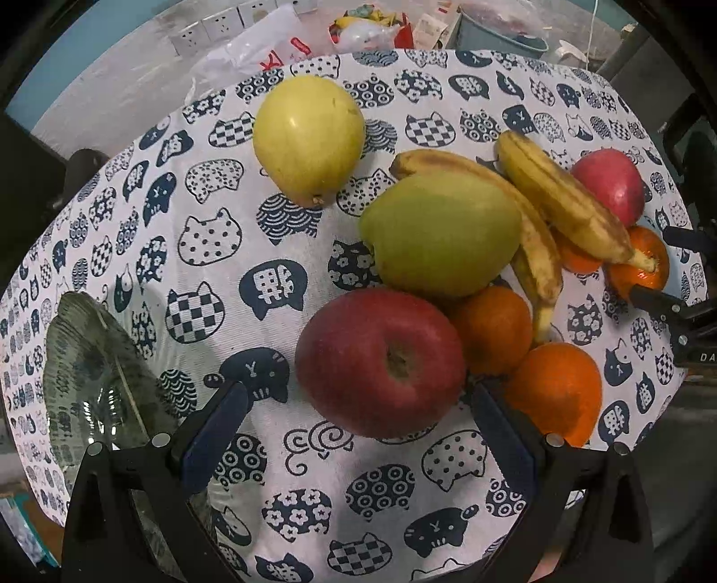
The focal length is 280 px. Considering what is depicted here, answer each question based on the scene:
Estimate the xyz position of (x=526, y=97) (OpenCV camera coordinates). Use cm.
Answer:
(16.6, -20.0, 17.3)

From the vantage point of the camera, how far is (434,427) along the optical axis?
144 millimetres

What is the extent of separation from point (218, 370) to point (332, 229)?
104 millimetres

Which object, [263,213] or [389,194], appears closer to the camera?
[389,194]

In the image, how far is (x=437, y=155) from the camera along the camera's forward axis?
143 mm

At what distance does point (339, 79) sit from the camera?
167 mm

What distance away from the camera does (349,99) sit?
0.118 meters

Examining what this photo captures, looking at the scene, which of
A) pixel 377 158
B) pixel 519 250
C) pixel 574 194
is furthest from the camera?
pixel 377 158

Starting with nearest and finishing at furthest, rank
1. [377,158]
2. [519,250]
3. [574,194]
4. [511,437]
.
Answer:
1. [511,437]
2. [574,194]
3. [519,250]
4. [377,158]

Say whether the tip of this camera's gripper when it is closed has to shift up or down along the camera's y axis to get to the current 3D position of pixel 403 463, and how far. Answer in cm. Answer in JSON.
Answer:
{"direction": "down", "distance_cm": 5.8}

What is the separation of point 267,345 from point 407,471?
4.25 inches

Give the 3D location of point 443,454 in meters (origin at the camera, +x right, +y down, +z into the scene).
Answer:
(0.051, 0.090, 0.139)

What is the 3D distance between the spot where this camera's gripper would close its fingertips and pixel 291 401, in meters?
0.041

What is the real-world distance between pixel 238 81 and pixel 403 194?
18.8 centimetres

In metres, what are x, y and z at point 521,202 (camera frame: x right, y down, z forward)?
(0.100, -0.061, 0.138)

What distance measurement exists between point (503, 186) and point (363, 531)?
22.4 cm

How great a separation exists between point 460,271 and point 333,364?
0.064 m

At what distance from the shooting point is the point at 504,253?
113 mm

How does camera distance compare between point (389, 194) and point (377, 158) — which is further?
point (377, 158)

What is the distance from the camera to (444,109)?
6.79 inches

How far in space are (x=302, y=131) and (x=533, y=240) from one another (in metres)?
0.142

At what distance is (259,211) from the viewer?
155 mm

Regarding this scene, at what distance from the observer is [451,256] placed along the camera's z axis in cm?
10.7

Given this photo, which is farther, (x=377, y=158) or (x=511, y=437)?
(x=377, y=158)

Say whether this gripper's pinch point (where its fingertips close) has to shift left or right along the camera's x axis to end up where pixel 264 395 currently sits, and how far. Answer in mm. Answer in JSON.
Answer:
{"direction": "left", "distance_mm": 50}

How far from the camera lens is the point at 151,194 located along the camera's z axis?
0.150 metres

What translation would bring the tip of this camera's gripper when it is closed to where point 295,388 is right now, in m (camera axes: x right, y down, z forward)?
(-0.033, 0.011, 0.010)
